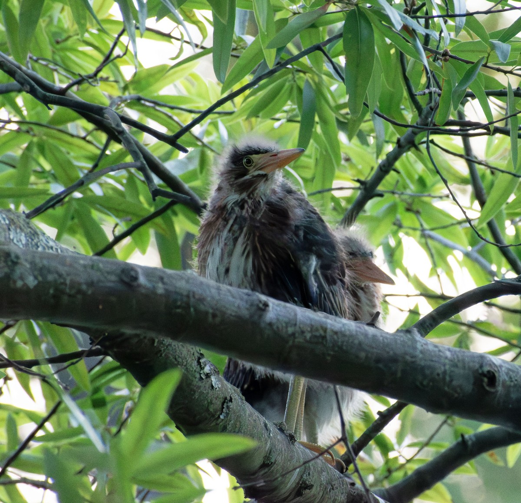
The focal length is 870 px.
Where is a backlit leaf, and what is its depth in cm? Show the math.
Location: (357, 57)
Edges: (357, 116), (359, 8)
Apparent span = √((359 − 357)² + (116 − 8)²) = 108 px
Real span ≈ 7.8 cm
Depth = focal length × real span ÷ apparent span = 870 × 7.8 ÷ 108 = 62.8 cm
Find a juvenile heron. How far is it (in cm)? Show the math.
Location: (278, 270)
Edges: (245, 141), (318, 442)
Apparent span = √((318 − 245)² + (442 − 141)²) = 310 px
Real span ≈ 27.7 cm
Depth = focal length × real span ÷ apparent span = 870 × 27.7 ÷ 310 = 77.7 cm
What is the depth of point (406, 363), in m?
0.54
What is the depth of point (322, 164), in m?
0.88
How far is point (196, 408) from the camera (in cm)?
57.6
